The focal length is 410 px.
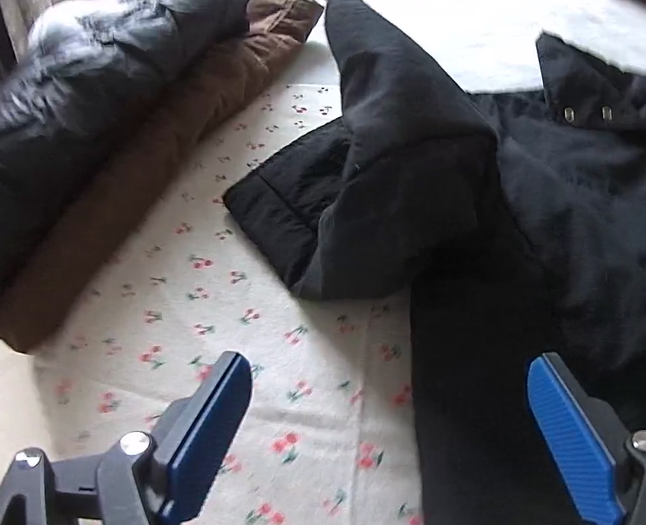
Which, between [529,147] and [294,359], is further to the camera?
[529,147]

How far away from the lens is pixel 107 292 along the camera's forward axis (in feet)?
0.859

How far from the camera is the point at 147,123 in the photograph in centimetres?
30.3

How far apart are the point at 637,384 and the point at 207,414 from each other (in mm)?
208

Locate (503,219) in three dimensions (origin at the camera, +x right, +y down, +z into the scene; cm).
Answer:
(10.3, -2.5, 22.1)

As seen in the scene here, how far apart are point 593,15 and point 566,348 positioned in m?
0.890

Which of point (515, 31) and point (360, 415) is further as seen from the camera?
point (515, 31)

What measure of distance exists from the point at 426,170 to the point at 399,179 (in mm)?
12

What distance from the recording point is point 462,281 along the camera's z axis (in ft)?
0.711

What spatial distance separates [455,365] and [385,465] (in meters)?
0.065

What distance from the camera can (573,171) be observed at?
30.5 centimetres

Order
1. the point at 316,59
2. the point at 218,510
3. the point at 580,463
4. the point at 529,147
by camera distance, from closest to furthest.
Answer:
the point at 580,463 → the point at 218,510 → the point at 529,147 → the point at 316,59

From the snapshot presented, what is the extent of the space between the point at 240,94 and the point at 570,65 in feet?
1.181

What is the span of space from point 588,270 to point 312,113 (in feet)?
0.970

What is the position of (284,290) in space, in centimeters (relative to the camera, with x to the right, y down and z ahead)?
(-2.5, 1.8, 26.6)

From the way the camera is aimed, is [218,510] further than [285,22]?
No

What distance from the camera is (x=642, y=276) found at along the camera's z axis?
7.59 inches

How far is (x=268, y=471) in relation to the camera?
0.194 meters

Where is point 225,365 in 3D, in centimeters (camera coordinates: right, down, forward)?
(-2.7, 2.7, 10.6)

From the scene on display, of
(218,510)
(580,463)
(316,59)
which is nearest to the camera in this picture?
(580,463)

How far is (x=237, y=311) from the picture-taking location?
257 mm

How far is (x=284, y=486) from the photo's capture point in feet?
0.620

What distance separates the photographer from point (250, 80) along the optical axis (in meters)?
0.391
